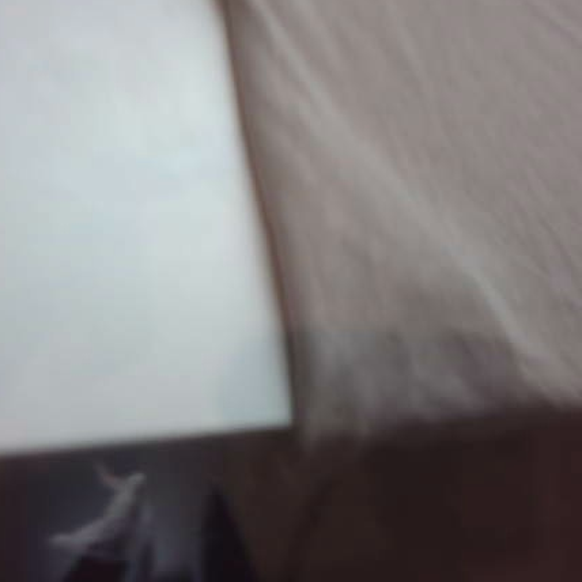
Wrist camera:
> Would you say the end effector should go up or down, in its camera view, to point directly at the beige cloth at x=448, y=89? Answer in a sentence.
For the jaws to point directly at the beige cloth at x=448, y=89, the camera frame direction is up.
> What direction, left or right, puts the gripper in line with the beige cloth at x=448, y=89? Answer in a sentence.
Relative to the end effector, the beige cloth at x=448, y=89 falls on the right.
